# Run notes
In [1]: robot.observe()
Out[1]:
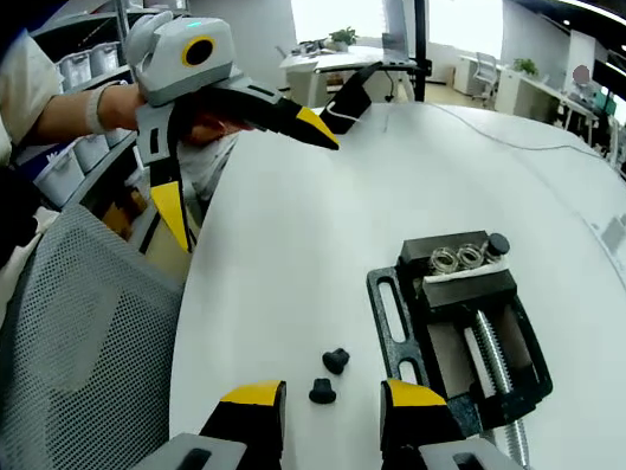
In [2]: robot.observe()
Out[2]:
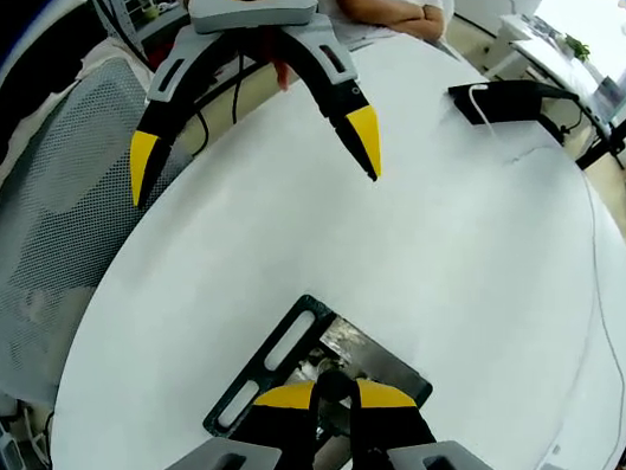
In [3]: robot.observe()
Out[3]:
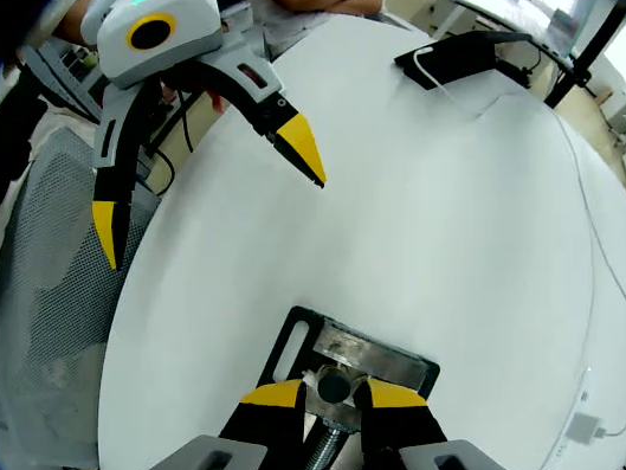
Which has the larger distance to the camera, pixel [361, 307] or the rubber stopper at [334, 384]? pixel [361, 307]
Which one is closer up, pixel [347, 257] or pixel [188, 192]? pixel [347, 257]
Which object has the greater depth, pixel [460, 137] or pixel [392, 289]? pixel [460, 137]
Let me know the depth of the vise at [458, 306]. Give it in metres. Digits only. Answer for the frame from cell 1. 0.141
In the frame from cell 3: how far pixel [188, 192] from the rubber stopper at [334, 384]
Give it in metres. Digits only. 0.229
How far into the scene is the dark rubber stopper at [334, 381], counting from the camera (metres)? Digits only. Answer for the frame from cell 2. 0.111
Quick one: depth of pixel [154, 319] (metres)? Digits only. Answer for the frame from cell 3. 0.202
